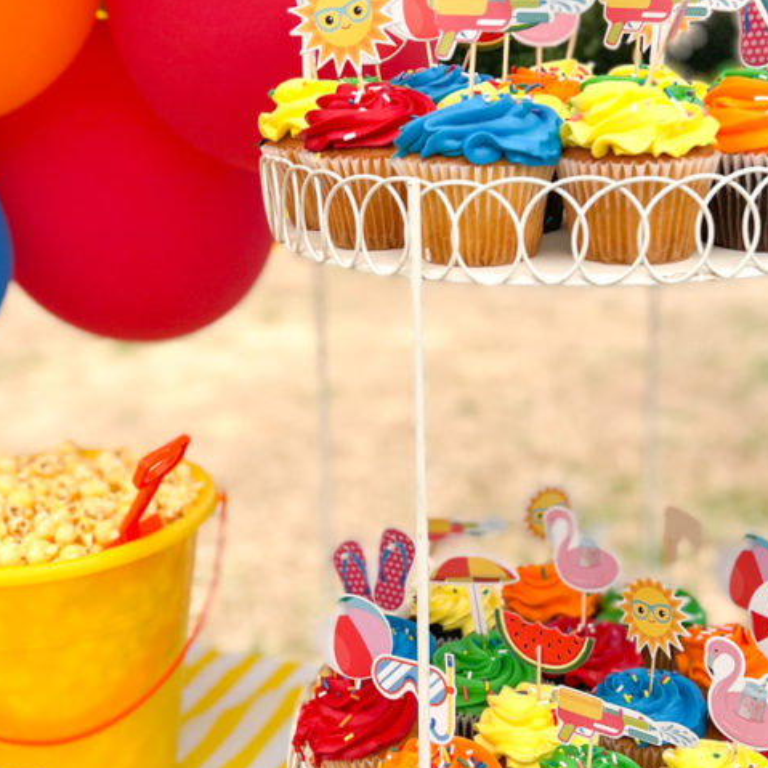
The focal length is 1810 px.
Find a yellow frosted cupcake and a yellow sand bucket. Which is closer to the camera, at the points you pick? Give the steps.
Yellow frosted cupcake: pixel (635, 172), depth: about 73.5 cm
Yellow sand bucket: pixel (64, 667), depth: about 93.2 cm
Depths: 73.5 < 93.2
Answer: yellow frosted cupcake
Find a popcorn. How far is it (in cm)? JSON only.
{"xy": [28, 510], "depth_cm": 95.2}
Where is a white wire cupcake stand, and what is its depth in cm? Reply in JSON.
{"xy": [571, 262], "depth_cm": 74.0}
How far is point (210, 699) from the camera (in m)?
1.117
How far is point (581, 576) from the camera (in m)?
0.895
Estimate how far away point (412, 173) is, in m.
0.741
